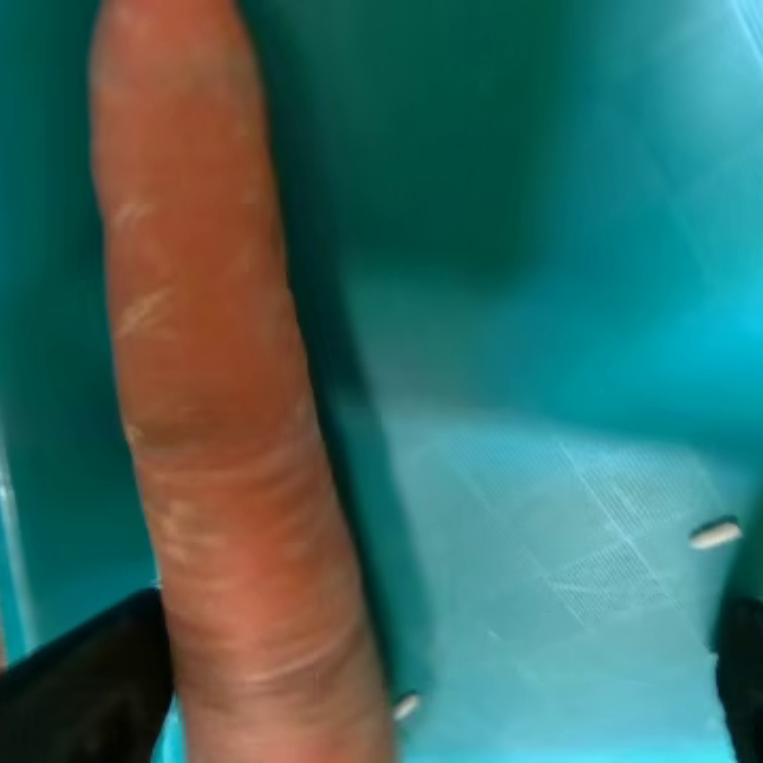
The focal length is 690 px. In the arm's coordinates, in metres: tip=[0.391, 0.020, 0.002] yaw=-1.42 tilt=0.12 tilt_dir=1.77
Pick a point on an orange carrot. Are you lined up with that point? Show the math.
Orange carrot: pixel (268, 617)
Where the gripper would land: (451, 587)
Offset right in the image ≈ -0.017 m
Offset up in the image ≈ 0.015 m, ignoring height (the point only appears below the landing spot because of the viewpoint)
Image right, in the arm's axes = (cos(yaw), sin(yaw)) = (cos(-1.42), sin(-1.42)) = (0.150, -0.989)
Image up, in the arm's axes = (-sin(yaw), cos(yaw)) = (0.989, 0.150)
Move = offset right * image right + offset up * image up = -0.017 * (0.150, -0.989) + 0.015 * (0.989, 0.150) = (0.012, 0.019) m
Target = tip + move = (0.391, 0.020) + (0.012, 0.019) = (0.403, 0.039) m
Length of the move = sqrt(0.012^2 + 0.019^2) = 0.022 m
Lined up (within 0.02 m)? 0.022 >= 0.02, so no
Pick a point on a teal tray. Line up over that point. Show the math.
Teal tray: pixel (711, 234)
Where the gripper would land: (451, 587)
Offset right in the image ≈ 0.029 m
Offset up in the image ≈ 0.053 m
Image right, in the arm's axes = (cos(yaw), sin(yaw)) = (cos(-1.42), sin(-1.42)) = (0.150, -0.989)
Image up, in the arm's axes = (-sin(yaw), cos(yaw)) = (0.989, 0.150)
Move = offset right * image right + offset up * image up = 0.029 * (0.150, -0.989) + 0.053 * (0.989, 0.150) = (0.057, -0.021) m
Target = tip + move = (0.391, 0.020) + (0.057, -0.021) = (0.448, -0.001) m
Length of the move = sqrt(0.057^2 + (-0.021)^2) = 0.061 m
Lined up before moving (within 0.02 m)? 0.061 >= 0.02, so no
